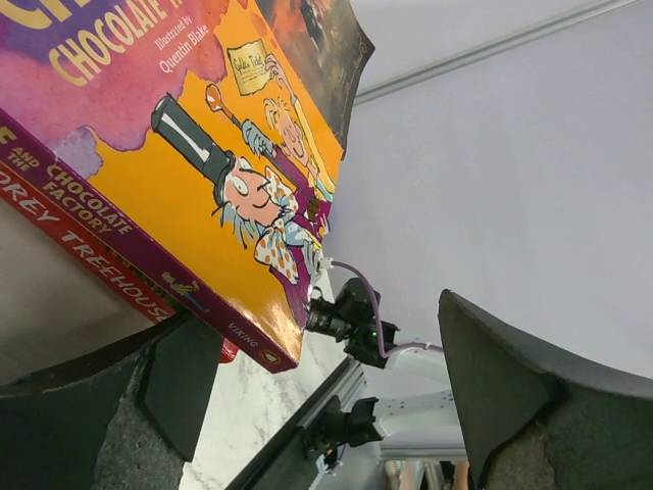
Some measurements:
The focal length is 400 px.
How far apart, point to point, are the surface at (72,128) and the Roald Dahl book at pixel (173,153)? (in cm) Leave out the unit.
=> 2.8
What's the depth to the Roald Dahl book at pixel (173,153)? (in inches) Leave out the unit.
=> 4.6
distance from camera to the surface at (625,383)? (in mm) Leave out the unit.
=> 64
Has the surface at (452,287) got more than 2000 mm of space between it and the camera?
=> no
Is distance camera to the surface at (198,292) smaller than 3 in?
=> no
